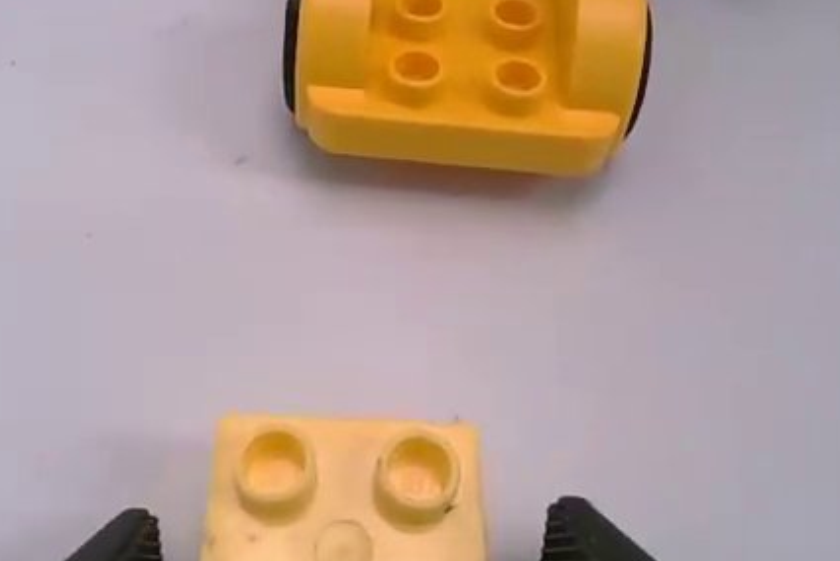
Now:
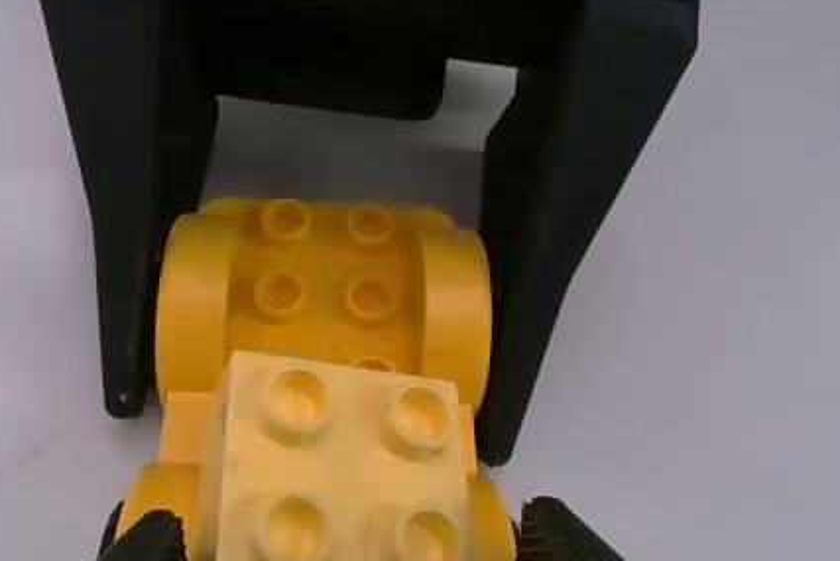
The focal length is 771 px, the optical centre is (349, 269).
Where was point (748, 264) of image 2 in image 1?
out of view
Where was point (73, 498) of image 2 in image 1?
[230, 50]
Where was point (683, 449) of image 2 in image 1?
[768, 40]
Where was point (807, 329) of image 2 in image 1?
out of view
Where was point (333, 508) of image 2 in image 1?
moved
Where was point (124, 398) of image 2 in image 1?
moved
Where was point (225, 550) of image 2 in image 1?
moved
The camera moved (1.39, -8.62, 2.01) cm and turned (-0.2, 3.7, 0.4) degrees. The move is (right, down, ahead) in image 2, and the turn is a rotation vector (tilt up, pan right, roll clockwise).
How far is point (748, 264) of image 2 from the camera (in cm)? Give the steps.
In image 1: out of view, so can't triangulate
Depth by eye ≈ 17.6 cm
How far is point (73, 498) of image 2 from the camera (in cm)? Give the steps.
In image 1: (230, 50)
Lens distortion: small
Corrected for the turn = (230, 50) rotated by (0.2, -3.7, -0.4) degrees = (177, 45)
Parallax in y = 45 - 498 = -453 px
Pixels from centre = 45 - 269 = -224 px
Depth = (focal length · move down - pixels from centre · move ahead) / parallax = (771 · (-8.62) - (-224) · 2.01) / (-453) = (-6646.02 - (-450.24)) / (-453) = -6195.78 / (-453) = 13.7 cm
